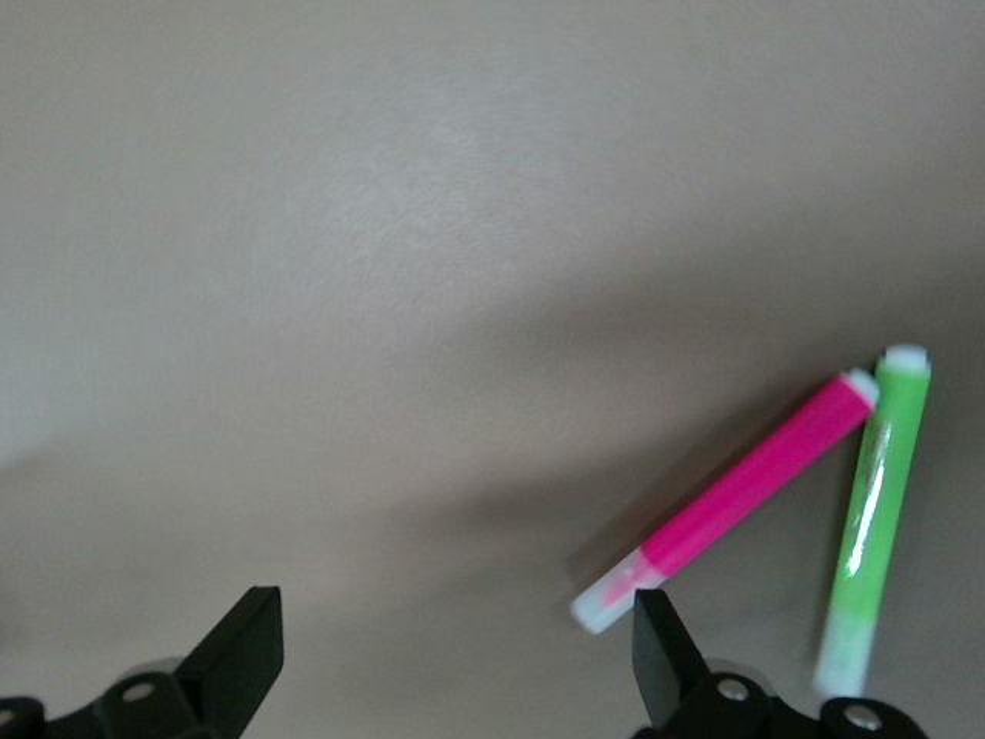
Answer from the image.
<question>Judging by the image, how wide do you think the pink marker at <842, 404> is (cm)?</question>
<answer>1.5 centimetres</answer>
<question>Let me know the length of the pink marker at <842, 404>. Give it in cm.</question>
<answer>13.5 centimetres</answer>
